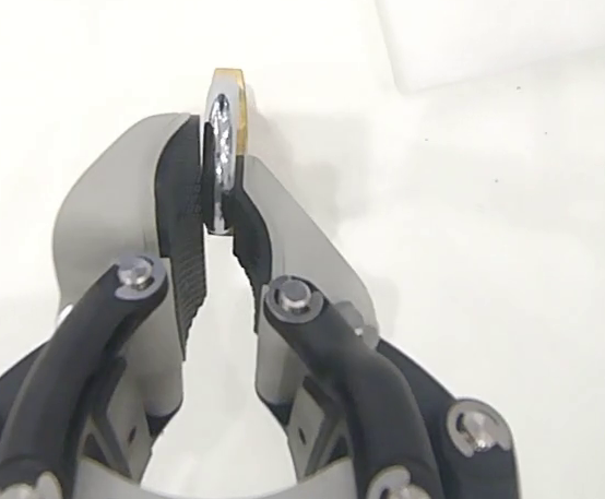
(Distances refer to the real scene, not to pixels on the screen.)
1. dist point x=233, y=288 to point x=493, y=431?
Roughly 105 mm.
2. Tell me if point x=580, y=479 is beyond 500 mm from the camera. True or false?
false
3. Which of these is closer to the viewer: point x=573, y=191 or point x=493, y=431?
Point x=493, y=431 is nearer.
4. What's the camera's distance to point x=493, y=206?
Looks like 177 mm.
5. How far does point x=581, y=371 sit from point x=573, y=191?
About 62 mm.
